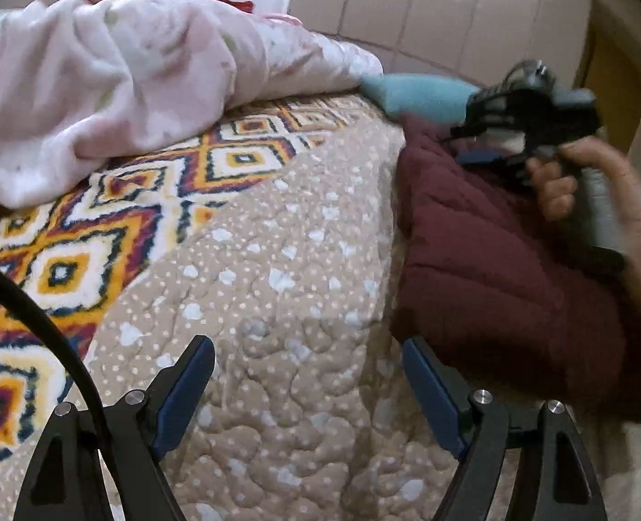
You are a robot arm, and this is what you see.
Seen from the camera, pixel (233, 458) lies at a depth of 9.7 centimetres.
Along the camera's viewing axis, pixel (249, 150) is 32.9 centimetres out.
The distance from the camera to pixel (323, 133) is 43.4 centimetres.
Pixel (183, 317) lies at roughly 14.1 centimetres from the camera.
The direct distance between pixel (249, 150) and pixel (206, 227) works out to 17.5 centimetres.
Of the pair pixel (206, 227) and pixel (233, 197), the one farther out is pixel (233, 197).
